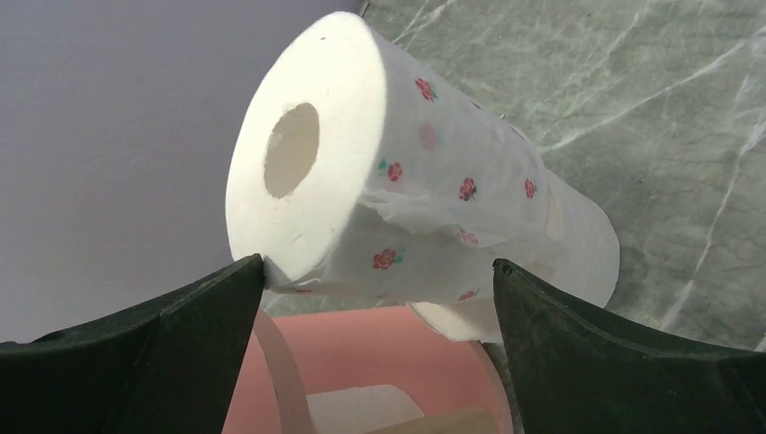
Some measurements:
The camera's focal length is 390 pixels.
Distance of the white roll at <389, 190> from the gripper fingertips in centimetres? No need to be exact. Format: JSON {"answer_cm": 4}
